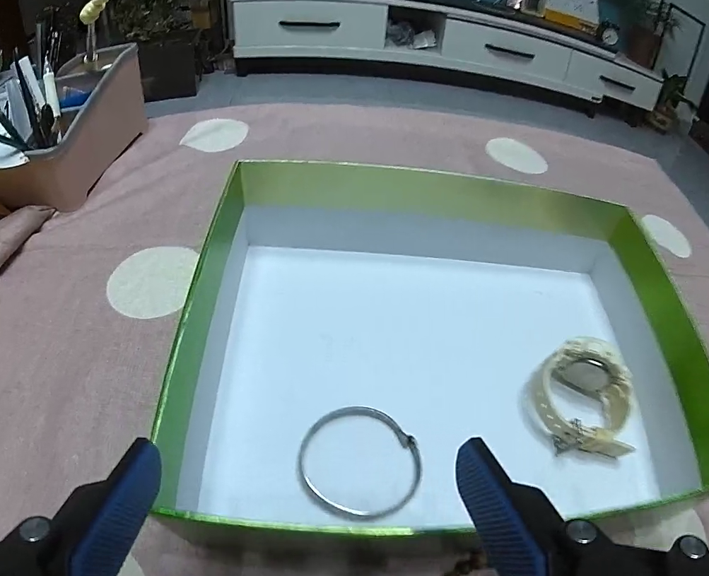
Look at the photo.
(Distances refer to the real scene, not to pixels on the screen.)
Straight-line distance, the point at (365,27) to the point at (256,372): 167cm.
From the point at (160,550) to the point at (447,108) it is 168cm.
Depth comparison of the point at (466,66) and the point at (256,372): the farther is the point at (466,66).
Depth-wise, of the point at (365,27) and the point at (160,550), the nearer is the point at (160,550).
Looking through the camera, the point at (610,51) is about 153cm away.
Out of the point at (176,480) and the point at (447,108), closest to the camera is the point at (176,480).
Measured point to point, the point at (466,66) and the point at (610,51) are 74cm apart.
